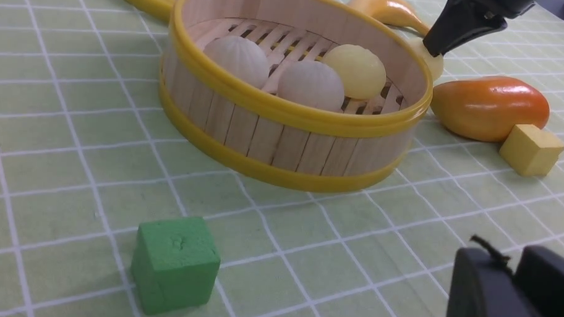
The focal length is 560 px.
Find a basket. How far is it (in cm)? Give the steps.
Location: (307, 149)
Endpoints: (168, 44), (413, 132)
Size in pixels = sqrt((413 - 168)^2 + (132 - 44)^2) = 260 px
Actual size: about 19.2 cm
Depth = focal length * actual size / size in pixels = 560 * 19.2 / 260 = 41.4 cm
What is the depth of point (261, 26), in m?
0.530
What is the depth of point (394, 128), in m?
0.394
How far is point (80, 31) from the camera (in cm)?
48.0
